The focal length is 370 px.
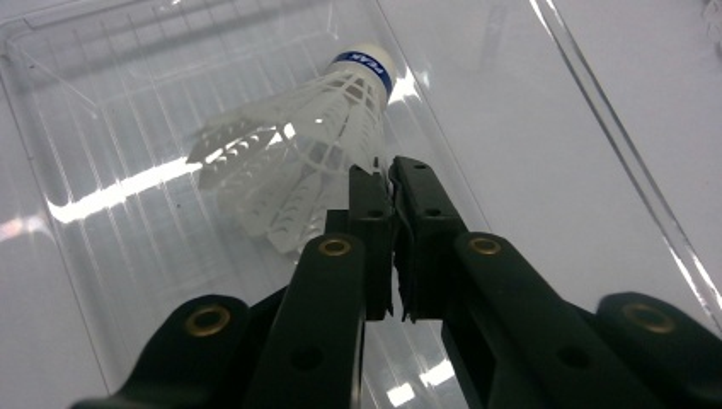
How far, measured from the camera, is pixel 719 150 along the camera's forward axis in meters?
0.183

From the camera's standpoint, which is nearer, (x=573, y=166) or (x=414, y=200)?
(x=414, y=200)

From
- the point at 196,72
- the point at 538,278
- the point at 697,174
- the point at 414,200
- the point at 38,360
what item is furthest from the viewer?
the point at 697,174

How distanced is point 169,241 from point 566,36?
0.205m

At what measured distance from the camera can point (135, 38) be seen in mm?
152

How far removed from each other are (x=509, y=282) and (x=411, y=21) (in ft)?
0.480

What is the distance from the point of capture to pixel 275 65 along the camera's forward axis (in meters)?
0.158

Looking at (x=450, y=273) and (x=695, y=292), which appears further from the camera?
(x=695, y=292)

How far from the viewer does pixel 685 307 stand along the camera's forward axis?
164mm

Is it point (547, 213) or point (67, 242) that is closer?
point (67, 242)

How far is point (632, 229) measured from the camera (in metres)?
0.168

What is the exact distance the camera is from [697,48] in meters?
0.193

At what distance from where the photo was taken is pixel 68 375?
0.413 feet

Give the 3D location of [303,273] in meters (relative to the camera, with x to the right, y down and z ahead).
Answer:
(-0.011, 0.013, 0.070)

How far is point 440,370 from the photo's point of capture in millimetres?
143

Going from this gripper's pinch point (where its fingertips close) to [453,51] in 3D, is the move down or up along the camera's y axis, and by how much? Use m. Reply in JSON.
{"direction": "up", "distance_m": 0.074}

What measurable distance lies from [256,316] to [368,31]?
144 millimetres

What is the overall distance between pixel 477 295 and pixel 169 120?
0.137 metres

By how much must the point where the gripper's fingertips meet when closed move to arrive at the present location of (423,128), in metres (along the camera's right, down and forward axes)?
(0.017, -0.035, 0.051)

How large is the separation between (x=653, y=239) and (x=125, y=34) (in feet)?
0.814

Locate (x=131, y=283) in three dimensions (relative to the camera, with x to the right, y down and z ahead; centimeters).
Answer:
(-8.4, 2.9, 13.4)

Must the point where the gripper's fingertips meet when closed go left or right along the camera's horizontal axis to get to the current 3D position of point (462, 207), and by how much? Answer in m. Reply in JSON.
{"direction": "right", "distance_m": 0.033}

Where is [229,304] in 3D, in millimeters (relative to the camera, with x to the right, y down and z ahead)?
(-23, 17, 65)

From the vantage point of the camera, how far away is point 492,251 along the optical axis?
0.076 m

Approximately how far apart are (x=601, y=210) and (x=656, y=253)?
32 millimetres

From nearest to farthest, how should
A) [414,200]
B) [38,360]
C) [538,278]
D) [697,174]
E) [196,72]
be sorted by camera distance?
[538,278]
[414,200]
[38,360]
[196,72]
[697,174]

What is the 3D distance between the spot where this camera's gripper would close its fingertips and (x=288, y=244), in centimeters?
3.7
